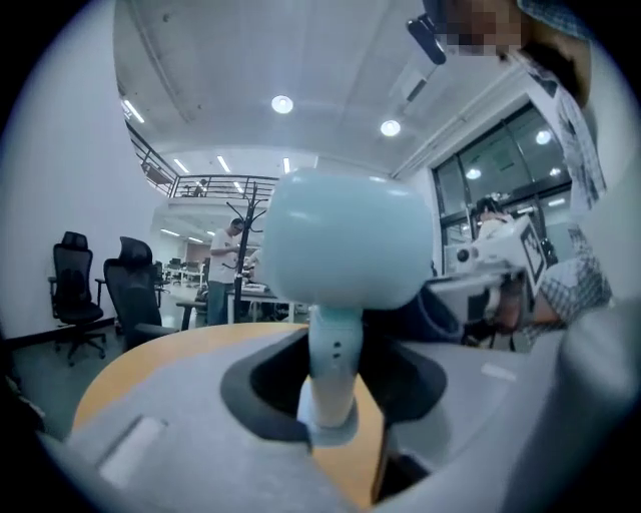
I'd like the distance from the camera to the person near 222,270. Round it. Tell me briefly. 1.7 m.
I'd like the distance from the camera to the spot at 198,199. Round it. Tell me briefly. 2.9 m.
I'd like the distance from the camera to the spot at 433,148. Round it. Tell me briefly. 2.9 m.
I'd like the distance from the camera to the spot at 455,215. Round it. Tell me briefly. 3.0 m.
